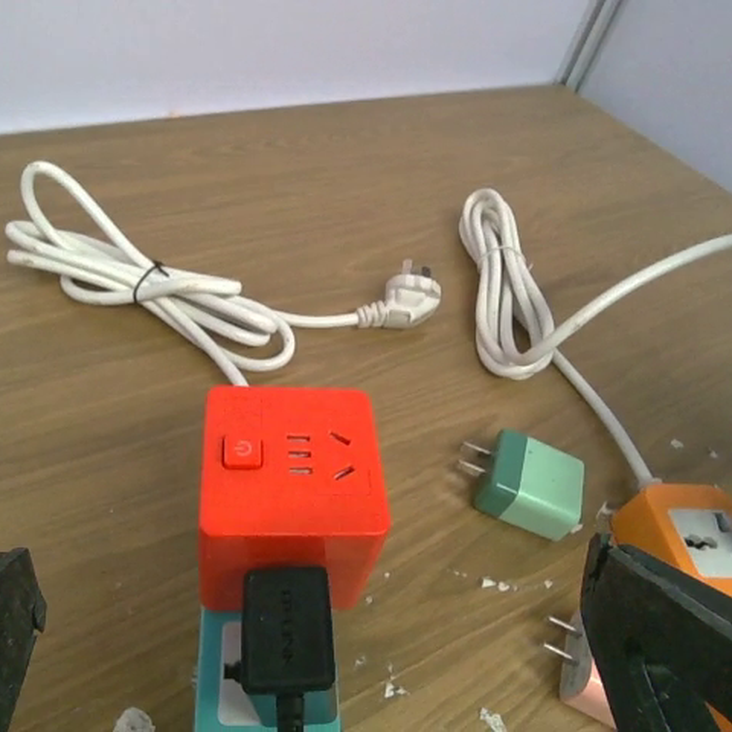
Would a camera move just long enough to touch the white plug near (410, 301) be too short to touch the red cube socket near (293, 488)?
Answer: No
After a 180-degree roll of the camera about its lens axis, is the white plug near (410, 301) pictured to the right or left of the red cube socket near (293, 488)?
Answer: Left
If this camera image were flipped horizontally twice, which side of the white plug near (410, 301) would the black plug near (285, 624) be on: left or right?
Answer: Left
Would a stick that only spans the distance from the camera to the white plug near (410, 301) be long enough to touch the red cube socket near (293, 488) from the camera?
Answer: Yes
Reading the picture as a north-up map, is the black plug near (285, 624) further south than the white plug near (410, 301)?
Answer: Yes
